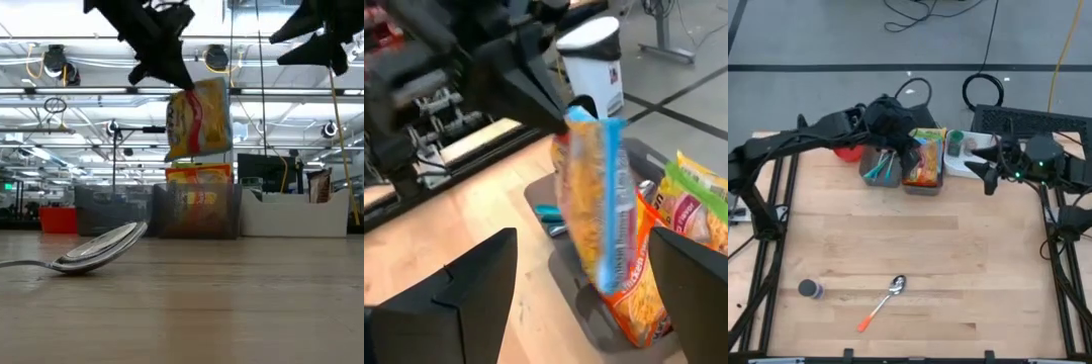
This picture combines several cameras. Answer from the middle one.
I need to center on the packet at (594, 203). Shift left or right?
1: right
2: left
1

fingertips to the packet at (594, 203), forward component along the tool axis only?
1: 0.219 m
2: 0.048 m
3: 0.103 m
3

